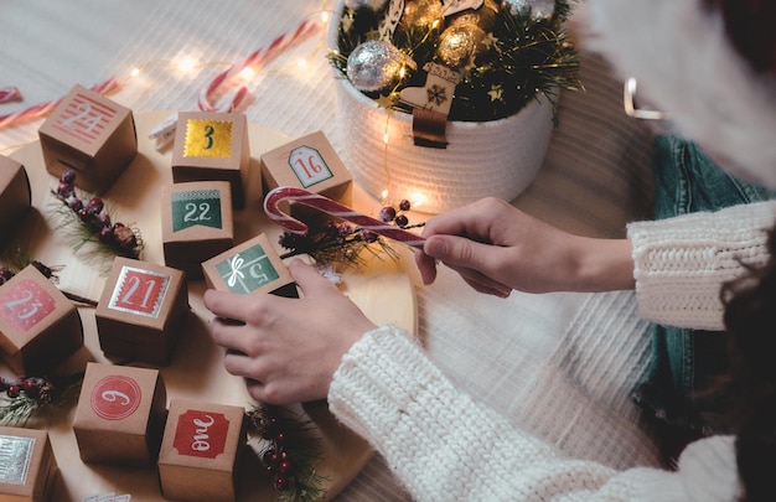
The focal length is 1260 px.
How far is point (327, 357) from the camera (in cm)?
96.1
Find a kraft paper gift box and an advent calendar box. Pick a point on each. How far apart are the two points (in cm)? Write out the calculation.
Kraft paper gift box: pixel (141, 311), depth ~ 98.5 cm
Advent calendar box: pixel (88, 139), depth ~ 106.6 cm
Offset in the image plane ~ 15.4 cm
Depth offset = 106.6 - 98.5 = 8.1 cm
Total distance = sqrt(offset in the image plane**2 + depth offset**2) = sqrt(15.4**2 + 8.1**2) = 17.4 cm
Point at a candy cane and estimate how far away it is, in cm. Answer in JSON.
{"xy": [331, 211], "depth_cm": 103.8}
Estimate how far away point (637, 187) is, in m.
1.211
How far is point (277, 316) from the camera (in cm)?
97.7
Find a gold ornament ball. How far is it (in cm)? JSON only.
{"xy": [460, 44], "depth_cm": 106.0}
